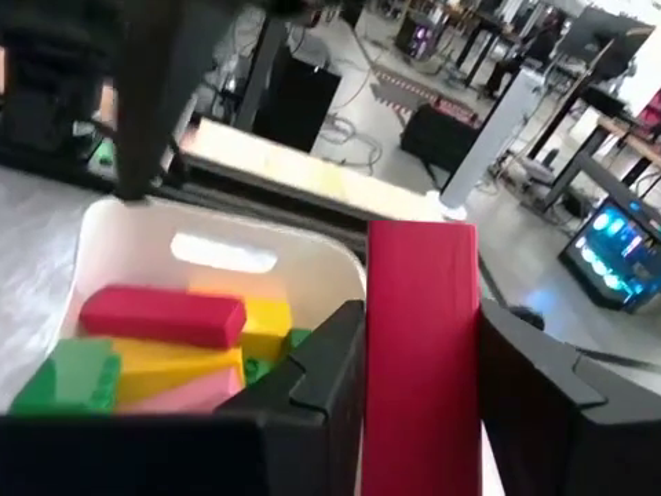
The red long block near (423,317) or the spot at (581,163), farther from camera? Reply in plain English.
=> The spot at (581,163), I'd say.
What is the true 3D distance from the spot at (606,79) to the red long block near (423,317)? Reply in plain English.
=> The distance is about 4.15 m.
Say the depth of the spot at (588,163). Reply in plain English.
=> Looks like 3.18 m.
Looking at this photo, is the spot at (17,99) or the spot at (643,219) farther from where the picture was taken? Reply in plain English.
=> I think the spot at (643,219).
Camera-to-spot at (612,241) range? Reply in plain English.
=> The spot at (612,241) sits about 2.71 m away.
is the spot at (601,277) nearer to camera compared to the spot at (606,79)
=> yes
